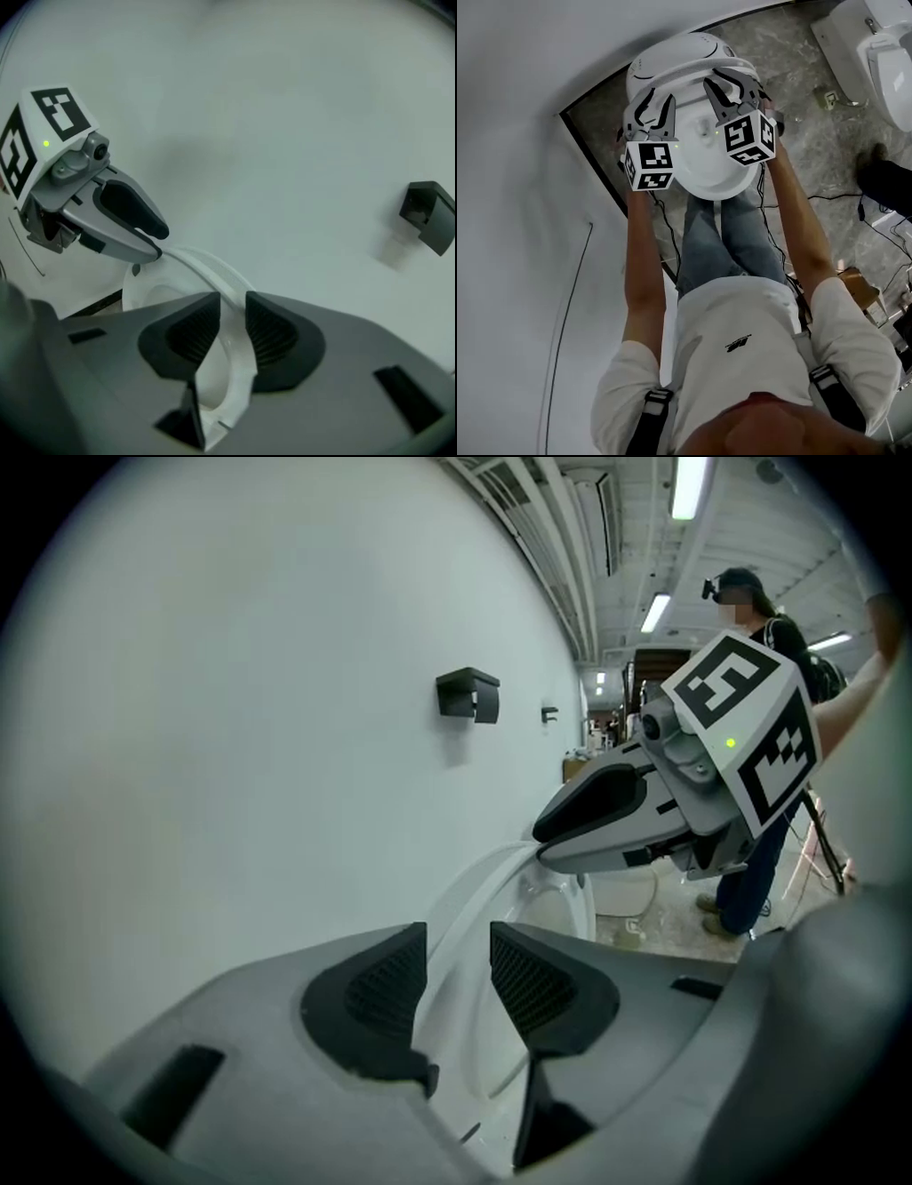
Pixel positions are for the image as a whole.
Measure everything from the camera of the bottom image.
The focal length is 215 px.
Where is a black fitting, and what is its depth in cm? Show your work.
Position in the image: (471, 695)
Endpoints: (466, 719), (467, 668)
Size in pixels = √((467 − 466)² + (719 − 668)²) = 51 px
True size ≈ 12.2 cm
Depth = focal length × true size ÷ size in pixels = 215 × 12.2 ÷ 51 = 51.4 cm
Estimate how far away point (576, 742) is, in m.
3.133
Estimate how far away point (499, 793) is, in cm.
86.9
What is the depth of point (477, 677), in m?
0.469
